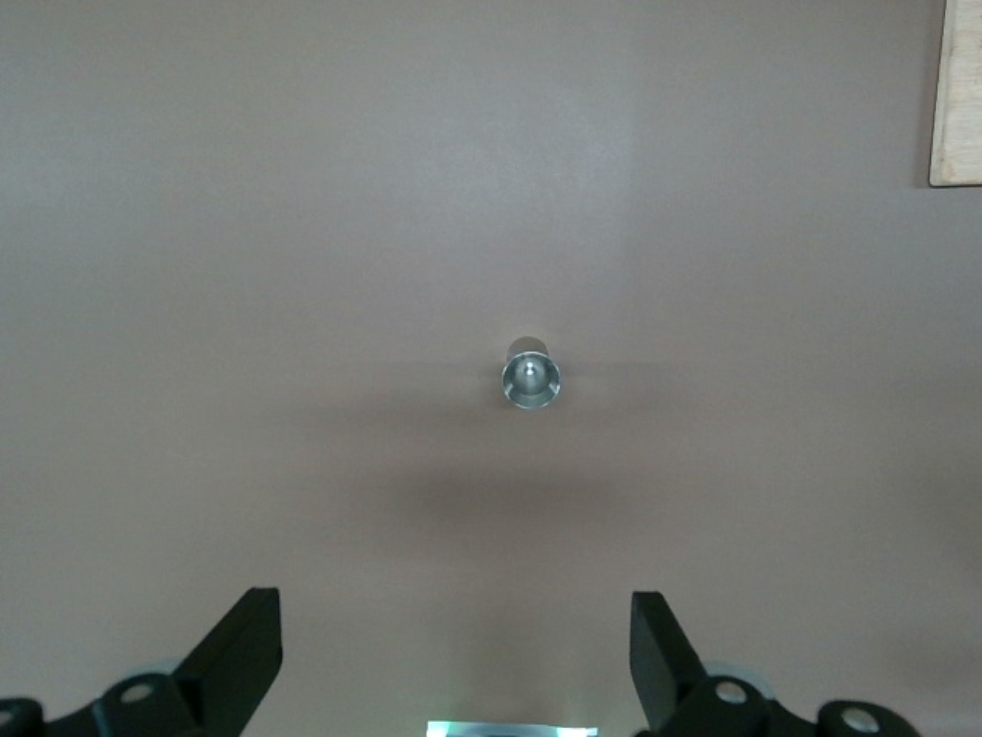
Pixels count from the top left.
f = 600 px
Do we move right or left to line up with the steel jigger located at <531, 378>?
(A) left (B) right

B

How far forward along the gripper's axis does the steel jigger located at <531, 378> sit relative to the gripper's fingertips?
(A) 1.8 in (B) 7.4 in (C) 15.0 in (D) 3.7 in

C

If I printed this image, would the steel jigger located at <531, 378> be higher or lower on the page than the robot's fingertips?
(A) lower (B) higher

B

